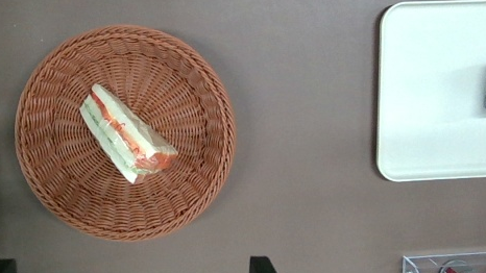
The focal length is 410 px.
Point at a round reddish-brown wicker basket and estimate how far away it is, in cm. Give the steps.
Position in the image: (159, 75)
Opposite edges: (16, 132), (235, 132)
Apparent size = 235 - 16 = 219 px
Real size ~ 28.8 cm
Distance from the camera = focal length * real size / apparent size = 410 * 28.8 / 219 = 53.9 cm
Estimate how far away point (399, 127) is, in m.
0.60
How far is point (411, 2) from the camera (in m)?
0.57
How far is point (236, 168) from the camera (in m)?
0.60
